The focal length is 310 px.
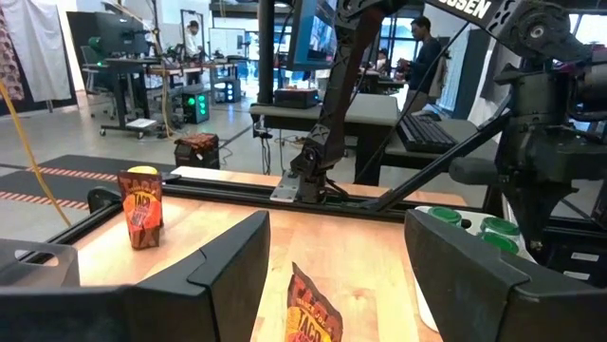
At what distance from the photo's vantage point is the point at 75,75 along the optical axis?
17.701 ft

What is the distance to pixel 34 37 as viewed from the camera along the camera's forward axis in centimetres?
492.7

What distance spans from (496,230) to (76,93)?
22.774ft

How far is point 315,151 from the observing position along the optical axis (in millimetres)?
585

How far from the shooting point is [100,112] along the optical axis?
543.7 cm

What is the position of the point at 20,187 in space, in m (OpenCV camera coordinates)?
(-2.590, 0.124, 2.756)

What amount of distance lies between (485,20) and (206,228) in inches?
21.13

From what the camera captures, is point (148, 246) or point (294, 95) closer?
point (148, 246)

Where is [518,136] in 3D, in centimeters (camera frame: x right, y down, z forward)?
(26.1, -4.6, 37.5)

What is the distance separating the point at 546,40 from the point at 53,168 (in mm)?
4017

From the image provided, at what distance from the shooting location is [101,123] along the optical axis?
4.84 m

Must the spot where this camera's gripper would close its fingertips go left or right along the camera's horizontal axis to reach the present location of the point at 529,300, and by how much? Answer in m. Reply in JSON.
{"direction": "right", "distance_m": 0.029}

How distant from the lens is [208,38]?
4764mm

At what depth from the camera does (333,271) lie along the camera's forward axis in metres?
0.47

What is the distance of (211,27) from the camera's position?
4756mm

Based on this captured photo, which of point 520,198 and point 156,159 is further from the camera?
point 156,159

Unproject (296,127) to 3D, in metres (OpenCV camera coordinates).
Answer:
(-0.031, -0.146, 0.977)

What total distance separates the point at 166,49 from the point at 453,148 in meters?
4.77

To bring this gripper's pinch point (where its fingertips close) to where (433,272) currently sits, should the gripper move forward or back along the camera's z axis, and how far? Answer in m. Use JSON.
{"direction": "back", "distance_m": 0.024}

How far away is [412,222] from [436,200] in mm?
679

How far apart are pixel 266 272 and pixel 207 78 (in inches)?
225.36

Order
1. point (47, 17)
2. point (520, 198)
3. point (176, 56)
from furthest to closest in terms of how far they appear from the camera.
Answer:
point (47, 17), point (176, 56), point (520, 198)

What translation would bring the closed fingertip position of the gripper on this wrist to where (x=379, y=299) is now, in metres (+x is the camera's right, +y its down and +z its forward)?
(0.091, 0.154, 0.312)

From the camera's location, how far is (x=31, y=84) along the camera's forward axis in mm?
5050

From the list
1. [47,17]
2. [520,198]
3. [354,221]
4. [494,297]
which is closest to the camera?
[494,297]

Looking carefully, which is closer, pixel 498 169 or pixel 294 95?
pixel 498 169

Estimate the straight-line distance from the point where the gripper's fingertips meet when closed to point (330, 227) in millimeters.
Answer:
496
